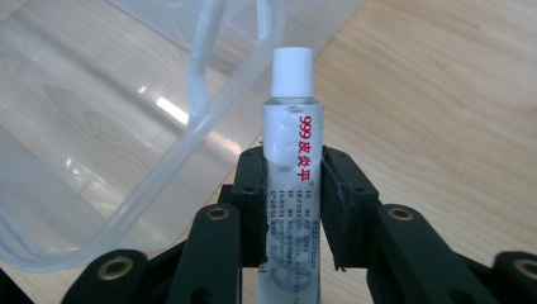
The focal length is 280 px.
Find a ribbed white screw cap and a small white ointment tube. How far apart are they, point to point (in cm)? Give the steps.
Ribbed white screw cap: at (293, 58), depth ≈ 9.1 cm
Small white ointment tube: at (289, 272), depth ≈ 9.3 cm
Offset across the image ≈ 7.2 cm
Depth offset = 9.3 - 9.1 = 0.2 cm
Distance = √(offset across the image² + depth offset²) = √(7.2² + 0.2²) = 7.2 cm
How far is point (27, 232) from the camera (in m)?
0.220
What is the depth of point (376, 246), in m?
0.071
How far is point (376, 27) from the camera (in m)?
0.269
